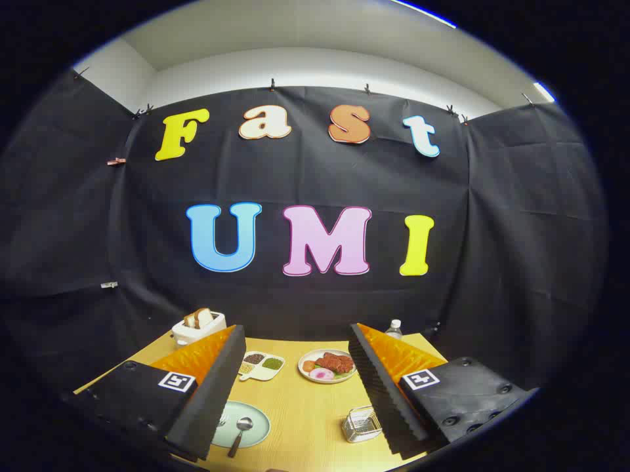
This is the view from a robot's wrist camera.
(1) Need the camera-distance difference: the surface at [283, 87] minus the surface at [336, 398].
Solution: The surface at [283, 87] is more remote from the camera than the surface at [336, 398] by 39.7 centimetres.
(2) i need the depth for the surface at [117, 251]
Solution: In this image, the depth of the surface at [117, 251] is roughly 75.8 centimetres.
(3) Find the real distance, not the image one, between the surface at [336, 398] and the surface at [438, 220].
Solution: The surface at [438, 220] lies at a distance from the surface at [336, 398] of about 91.7 centimetres.
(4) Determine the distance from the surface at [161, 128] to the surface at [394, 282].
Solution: The 3D distance between the surface at [161, 128] and the surface at [394, 282] comes to 148.5 centimetres.
